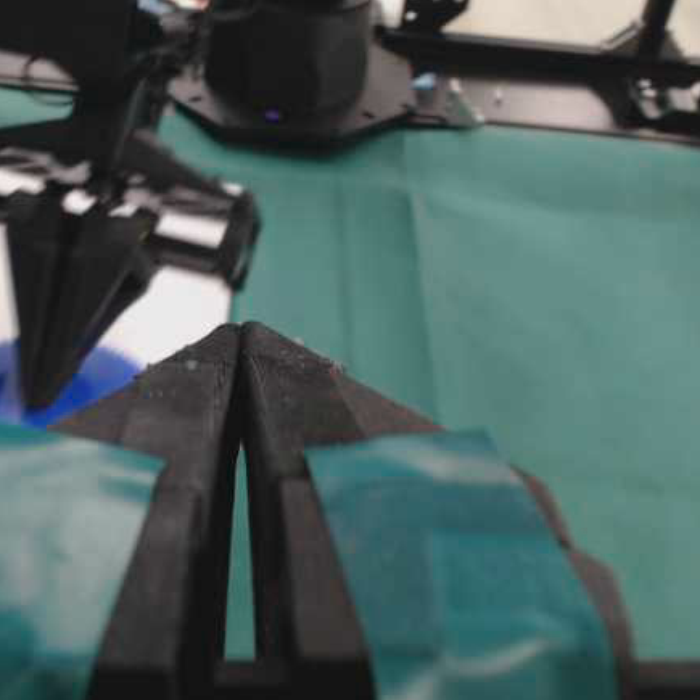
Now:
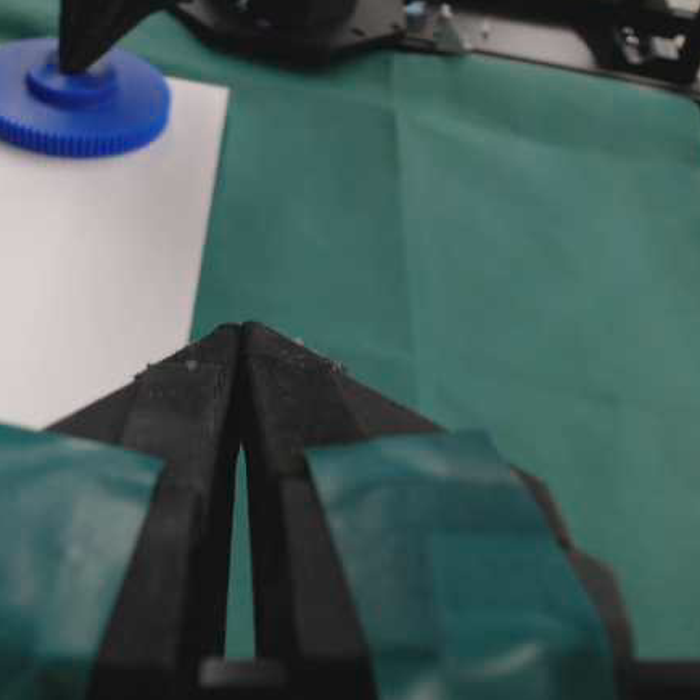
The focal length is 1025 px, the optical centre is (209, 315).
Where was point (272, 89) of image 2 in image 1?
[285, 180]
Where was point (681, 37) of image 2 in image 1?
[698, 86]
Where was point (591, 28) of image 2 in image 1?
[606, 85]
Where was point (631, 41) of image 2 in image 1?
[648, 94]
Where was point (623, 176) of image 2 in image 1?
[648, 239]
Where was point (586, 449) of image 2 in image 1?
[629, 542]
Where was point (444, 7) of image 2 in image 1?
[454, 82]
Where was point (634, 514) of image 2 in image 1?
[684, 610]
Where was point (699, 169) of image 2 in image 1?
out of view
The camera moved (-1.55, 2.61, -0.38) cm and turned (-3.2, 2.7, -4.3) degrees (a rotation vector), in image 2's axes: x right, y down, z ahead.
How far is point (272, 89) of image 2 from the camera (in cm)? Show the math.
Same point in image 1: (285, 180)
Lens distortion: small
With the camera's turn undone = (285, 180) rotated by (3.2, -2.7, 4.3) degrees = (249, 126)
Parallax in y = 126 - 89 = 37 px
Pixels from centre = 126 - 315 = -189 px
Depth = (focal length · move down - pixels from centre · move ahead) / parallax = (1025 · 2.61 - (-189) · (-0.38)) / 37 = (2675.25 - 71.82) / 37 = 2603.43 / 37 = 70.4 cm
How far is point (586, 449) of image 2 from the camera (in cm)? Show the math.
Same point in image 1: (629, 542)
Lens distortion: small
With the camera's turn undone = (629, 542) rotated by (3.2, -2.7, 4.3) degrees = (554, 507)
Parallax in y = 507 - 449 = 58 px
Pixels from centre = 507 - 315 = 192 px
Depth = (focal length · move down - pixels from centre · move ahead) / parallax = (1025 · 2.61 - 192 · (-0.38)) / 58 = (2675.25 - (-72.96)) / 58 = 2748.21 / 58 = 47.4 cm
